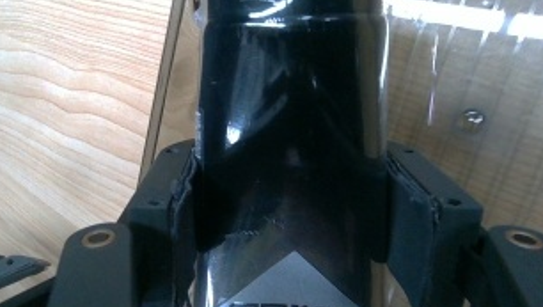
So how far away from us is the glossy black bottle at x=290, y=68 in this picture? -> 3 inches
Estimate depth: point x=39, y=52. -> 9 inches
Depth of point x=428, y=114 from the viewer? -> 6 inches
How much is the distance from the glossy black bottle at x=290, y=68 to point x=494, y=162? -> 4 inches
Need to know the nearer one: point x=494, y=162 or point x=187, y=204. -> point x=187, y=204
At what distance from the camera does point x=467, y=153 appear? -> 6 inches
